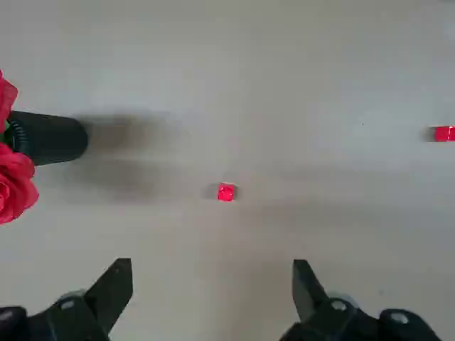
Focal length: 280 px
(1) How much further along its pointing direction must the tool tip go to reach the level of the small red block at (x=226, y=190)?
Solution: about 41.5cm
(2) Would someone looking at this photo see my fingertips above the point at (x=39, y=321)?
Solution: yes
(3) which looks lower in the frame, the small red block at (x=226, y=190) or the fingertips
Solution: the fingertips
